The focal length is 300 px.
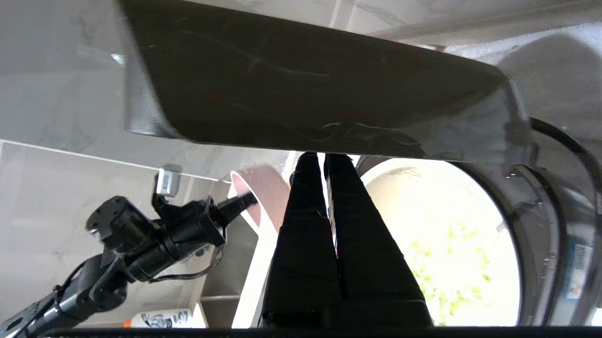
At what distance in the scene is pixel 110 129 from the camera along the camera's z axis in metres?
0.631

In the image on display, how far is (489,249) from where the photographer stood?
0.363 meters

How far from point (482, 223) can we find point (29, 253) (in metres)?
1.500

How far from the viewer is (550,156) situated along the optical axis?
25.0 cm

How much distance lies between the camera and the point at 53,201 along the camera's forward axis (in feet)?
3.712

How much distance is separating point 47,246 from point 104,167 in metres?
0.378

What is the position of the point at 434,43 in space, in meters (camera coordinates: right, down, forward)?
(0.233, -0.225, 0.531)

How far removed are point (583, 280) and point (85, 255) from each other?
1.501 meters

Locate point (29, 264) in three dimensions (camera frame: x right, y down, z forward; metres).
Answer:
(-1.044, 0.352, 1.173)

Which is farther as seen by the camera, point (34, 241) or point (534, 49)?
point (34, 241)

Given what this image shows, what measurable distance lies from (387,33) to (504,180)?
434 millimetres

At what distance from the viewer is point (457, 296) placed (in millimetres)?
383

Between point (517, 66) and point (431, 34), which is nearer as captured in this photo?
point (517, 66)

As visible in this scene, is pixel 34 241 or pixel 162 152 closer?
pixel 162 152

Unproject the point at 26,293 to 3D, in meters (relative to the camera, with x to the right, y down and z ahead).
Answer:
(-1.084, 0.477, 1.208)

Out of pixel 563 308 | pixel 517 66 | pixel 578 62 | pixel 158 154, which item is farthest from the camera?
pixel 158 154

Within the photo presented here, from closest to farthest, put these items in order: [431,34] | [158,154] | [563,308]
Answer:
[563,308] < [431,34] < [158,154]

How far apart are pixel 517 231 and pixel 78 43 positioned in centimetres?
74.0

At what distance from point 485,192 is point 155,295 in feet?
5.259

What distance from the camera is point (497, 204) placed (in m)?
0.259

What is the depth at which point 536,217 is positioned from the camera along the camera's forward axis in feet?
0.784

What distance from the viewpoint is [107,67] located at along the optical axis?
0.603 metres

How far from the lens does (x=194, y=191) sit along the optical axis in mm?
1253
